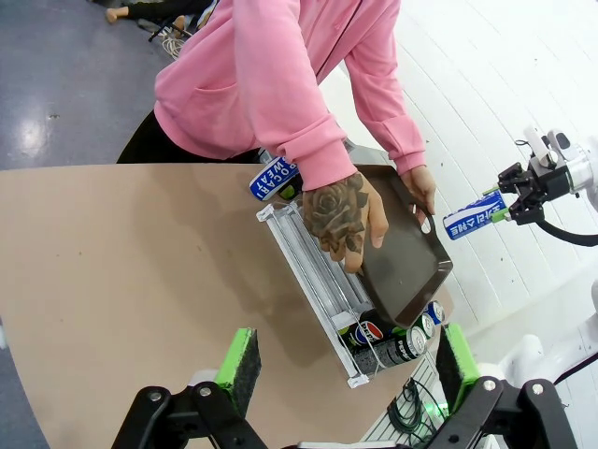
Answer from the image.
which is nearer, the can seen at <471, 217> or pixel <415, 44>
The can seen at <471, 217>.
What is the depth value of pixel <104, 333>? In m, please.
0.350 m.
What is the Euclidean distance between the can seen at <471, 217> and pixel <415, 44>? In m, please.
1.739 m.
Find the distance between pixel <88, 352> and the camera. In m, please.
0.324 m.
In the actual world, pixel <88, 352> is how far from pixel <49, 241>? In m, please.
0.148 m.
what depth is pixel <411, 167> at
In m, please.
0.715 m.
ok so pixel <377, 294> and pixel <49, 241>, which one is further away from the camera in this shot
Pixel <377, 294>.
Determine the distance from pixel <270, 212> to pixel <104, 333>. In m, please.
0.378 m.
